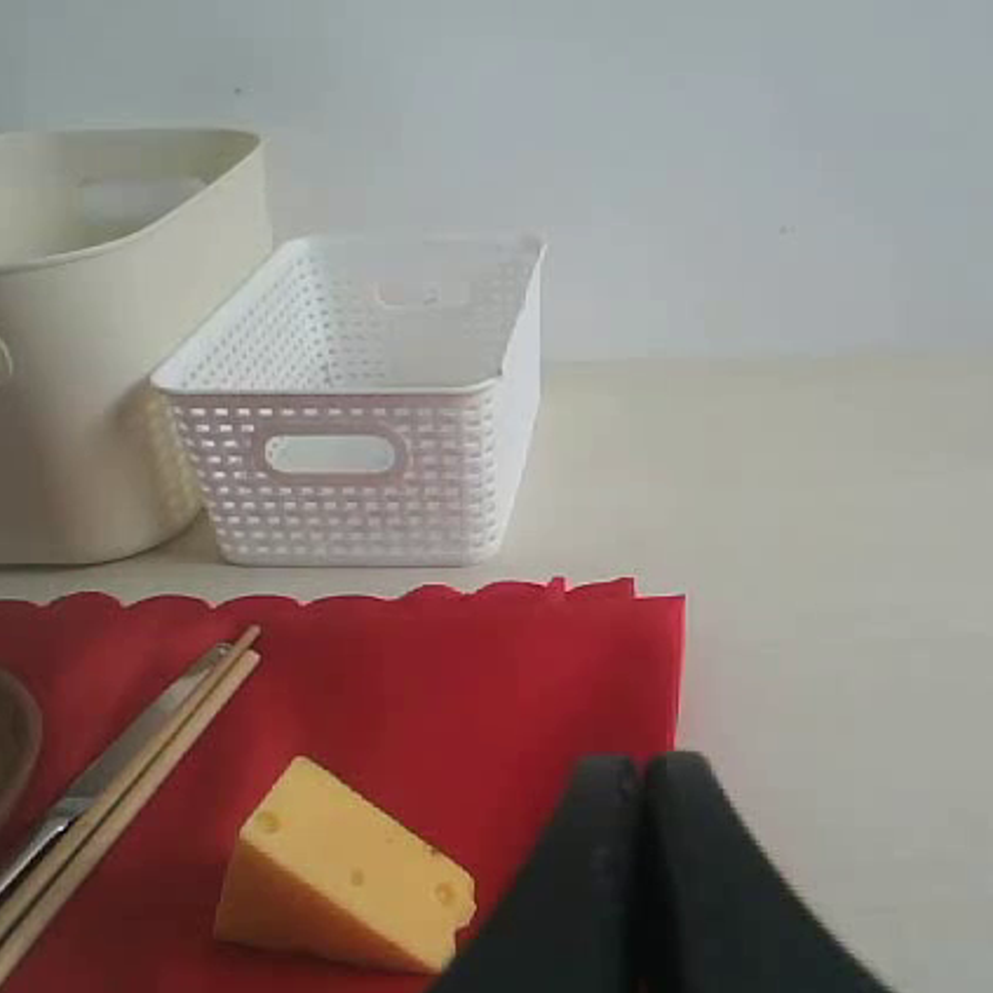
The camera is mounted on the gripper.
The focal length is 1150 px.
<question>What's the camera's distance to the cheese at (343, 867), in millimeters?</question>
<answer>327</answer>
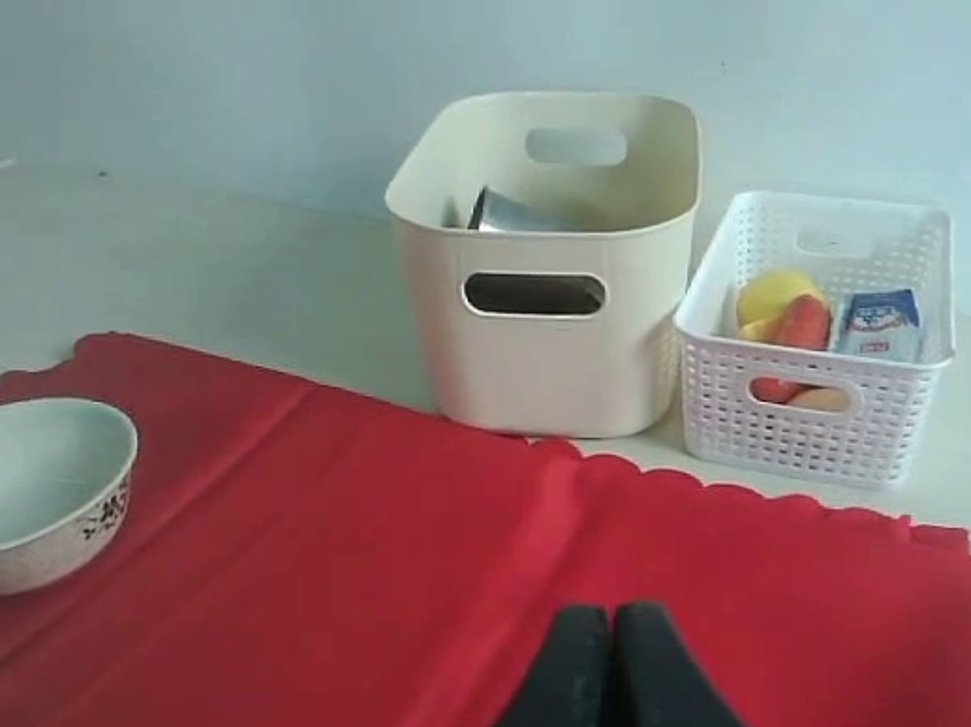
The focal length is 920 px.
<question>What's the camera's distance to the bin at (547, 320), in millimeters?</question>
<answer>510</answer>
